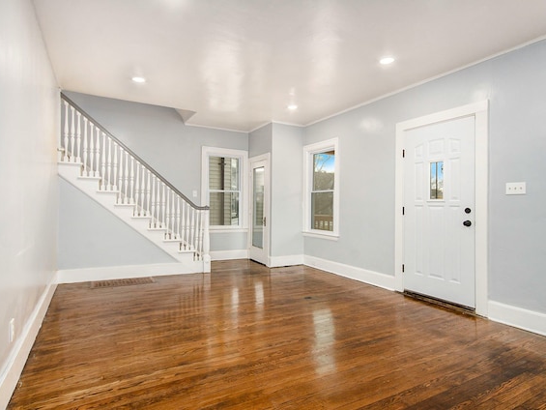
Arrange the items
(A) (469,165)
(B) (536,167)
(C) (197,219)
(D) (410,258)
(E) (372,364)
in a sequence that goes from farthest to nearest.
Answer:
1. (C) (197,219)
2. (D) (410,258)
3. (A) (469,165)
4. (B) (536,167)
5. (E) (372,364)

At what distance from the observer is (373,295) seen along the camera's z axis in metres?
4.13

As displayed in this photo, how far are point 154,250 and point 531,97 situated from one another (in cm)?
507

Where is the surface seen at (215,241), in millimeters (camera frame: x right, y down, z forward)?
(-1178, 732, 6520)

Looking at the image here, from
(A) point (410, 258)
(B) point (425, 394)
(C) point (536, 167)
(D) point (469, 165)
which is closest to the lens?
(B) point (425, 394)

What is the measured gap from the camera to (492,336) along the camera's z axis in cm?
287

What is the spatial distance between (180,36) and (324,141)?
319 cm

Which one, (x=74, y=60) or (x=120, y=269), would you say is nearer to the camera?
(x=74, y=60)

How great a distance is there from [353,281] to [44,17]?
4.67m

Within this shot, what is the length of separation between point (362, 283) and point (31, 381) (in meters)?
3.91

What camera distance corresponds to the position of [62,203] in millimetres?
4482

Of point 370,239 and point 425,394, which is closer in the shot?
point 425,394

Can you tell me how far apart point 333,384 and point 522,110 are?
3.01 m

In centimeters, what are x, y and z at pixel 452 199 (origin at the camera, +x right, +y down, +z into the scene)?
(203, -6, 368)

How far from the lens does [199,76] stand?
156 inches

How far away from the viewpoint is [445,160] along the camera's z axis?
12.4ft

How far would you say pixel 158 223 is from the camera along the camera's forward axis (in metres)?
5.11

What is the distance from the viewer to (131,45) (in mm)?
3205

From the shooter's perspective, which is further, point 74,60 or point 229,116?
point 229,116

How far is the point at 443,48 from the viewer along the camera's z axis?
320 cm

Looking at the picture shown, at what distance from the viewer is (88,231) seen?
464 centimetres

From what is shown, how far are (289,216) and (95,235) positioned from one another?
321 cm

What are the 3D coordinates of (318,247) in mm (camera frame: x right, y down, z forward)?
(811, 751, 5796)
